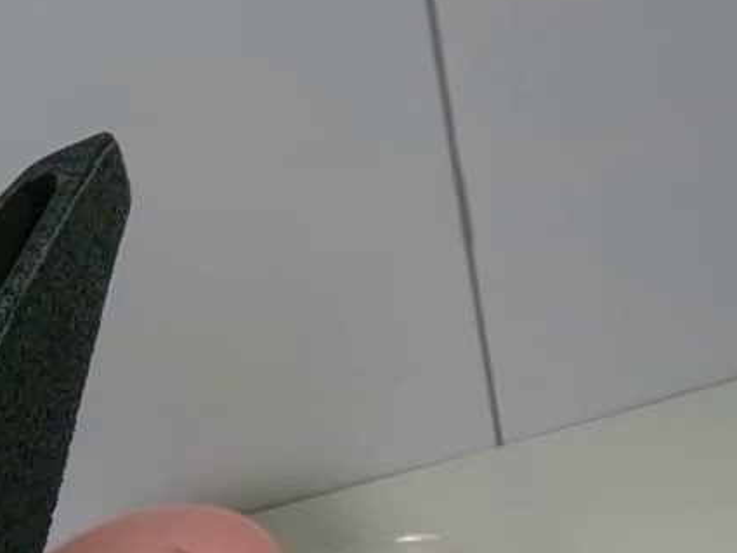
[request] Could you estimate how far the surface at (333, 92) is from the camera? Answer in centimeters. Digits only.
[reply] 59.2
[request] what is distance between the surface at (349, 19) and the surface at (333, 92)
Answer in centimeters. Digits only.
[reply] 4.0
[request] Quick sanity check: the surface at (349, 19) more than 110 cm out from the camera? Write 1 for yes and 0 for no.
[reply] 0
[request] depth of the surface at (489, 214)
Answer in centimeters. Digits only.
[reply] 64.3
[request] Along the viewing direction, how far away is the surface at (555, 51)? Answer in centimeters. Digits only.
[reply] 59.9
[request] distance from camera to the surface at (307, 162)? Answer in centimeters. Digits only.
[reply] 60.9
